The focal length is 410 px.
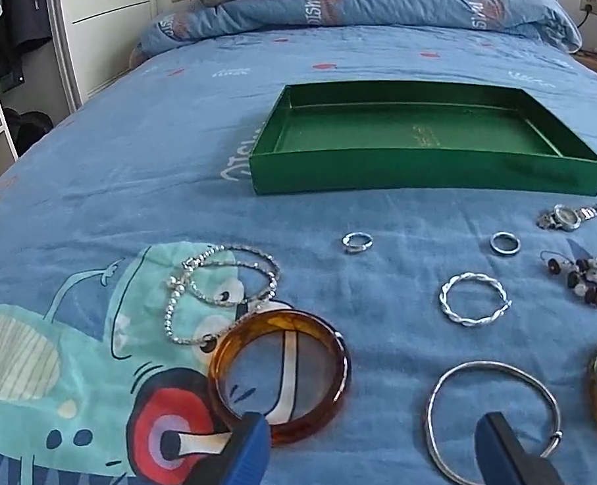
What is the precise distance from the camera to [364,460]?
0.16 meters

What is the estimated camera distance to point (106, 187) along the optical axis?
15.88 inches

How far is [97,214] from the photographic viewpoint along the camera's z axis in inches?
14.21

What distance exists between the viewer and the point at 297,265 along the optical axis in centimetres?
26.0

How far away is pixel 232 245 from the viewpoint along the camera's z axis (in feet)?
0.94

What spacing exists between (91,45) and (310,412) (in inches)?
66.15

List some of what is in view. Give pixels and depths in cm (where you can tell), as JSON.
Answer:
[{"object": "watch", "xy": [569, 216], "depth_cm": 25.8}, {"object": "amber bangle", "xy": [307, 321]}, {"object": "empty green tray", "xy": [425, 171], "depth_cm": 29.9}, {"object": "plain silver bangle", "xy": [484, 364]}]

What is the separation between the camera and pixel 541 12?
106.0 cm

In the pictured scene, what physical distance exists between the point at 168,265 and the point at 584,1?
7.019 feet

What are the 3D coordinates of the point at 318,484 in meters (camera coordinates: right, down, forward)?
(0.006, 0.104, 0.153)

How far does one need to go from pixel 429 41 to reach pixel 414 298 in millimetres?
905

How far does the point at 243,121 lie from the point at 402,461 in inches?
16.66

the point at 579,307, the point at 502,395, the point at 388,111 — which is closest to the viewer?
the point at 502,395

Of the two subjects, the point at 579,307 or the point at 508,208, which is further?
the point at 508,208

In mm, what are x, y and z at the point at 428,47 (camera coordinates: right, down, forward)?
(277, -470, 839)

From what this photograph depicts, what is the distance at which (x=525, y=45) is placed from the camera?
1003mm

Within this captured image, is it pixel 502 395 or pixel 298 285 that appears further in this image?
pixel 298 285

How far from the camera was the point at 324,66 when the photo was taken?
0.69 metres
